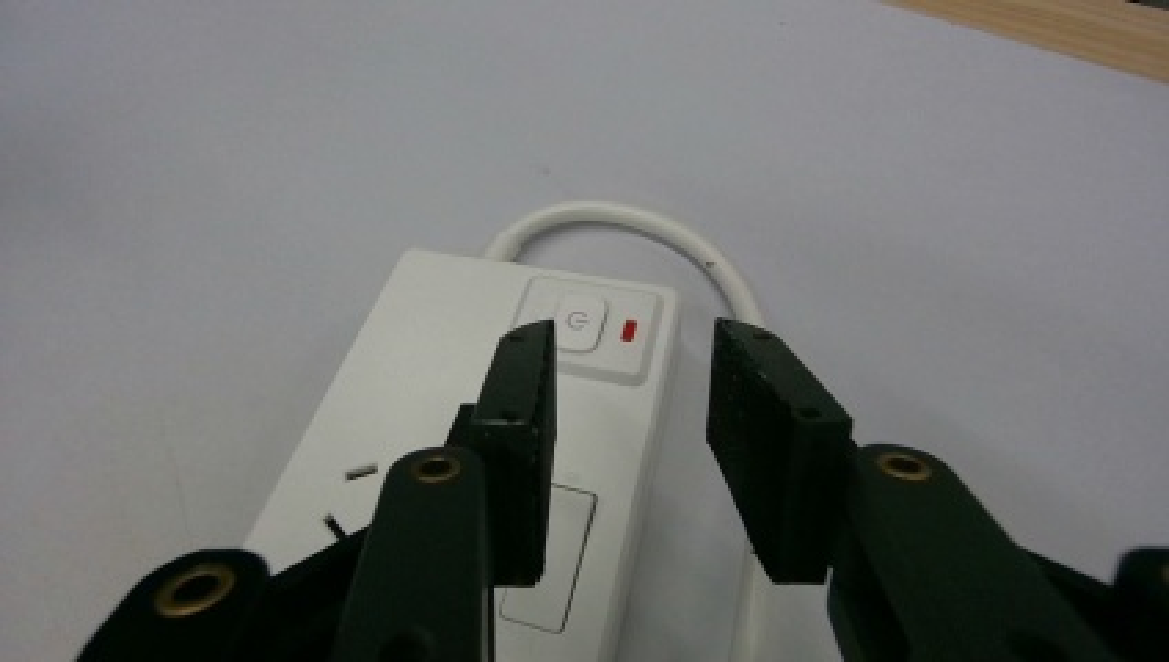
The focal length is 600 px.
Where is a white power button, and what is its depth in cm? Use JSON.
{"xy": [583, 310], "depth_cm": 16.0}
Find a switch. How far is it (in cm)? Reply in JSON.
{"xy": [533, 605], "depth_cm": 12.2}
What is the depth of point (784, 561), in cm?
7.6
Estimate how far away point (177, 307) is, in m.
0.21
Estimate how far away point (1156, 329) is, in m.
0.17
